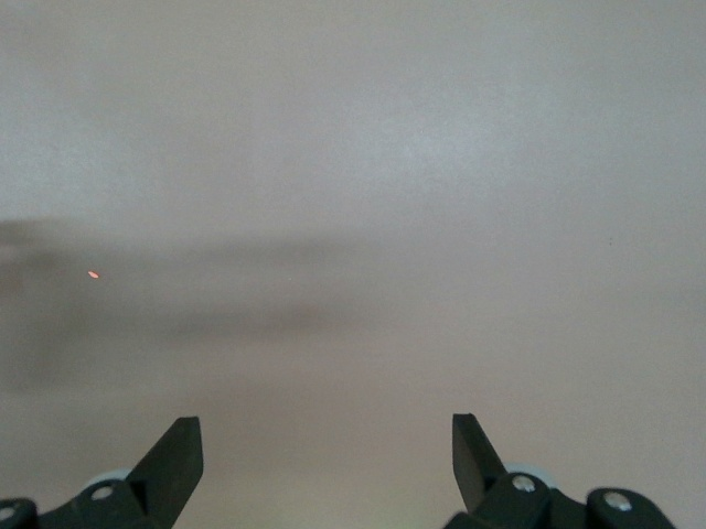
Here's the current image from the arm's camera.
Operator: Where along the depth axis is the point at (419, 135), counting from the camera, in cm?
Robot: Its depth is about 53.9 centimeters.
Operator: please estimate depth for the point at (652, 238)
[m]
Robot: Its depth is about 0.559 meters.
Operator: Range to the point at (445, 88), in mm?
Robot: About 527 millimeters from the camera.
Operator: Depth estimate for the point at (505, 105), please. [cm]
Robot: I'd estimate 53.0 centimeters.
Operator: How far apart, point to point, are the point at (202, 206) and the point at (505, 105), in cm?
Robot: approx 40.9 centimeters
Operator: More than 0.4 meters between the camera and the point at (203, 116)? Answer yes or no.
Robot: yes
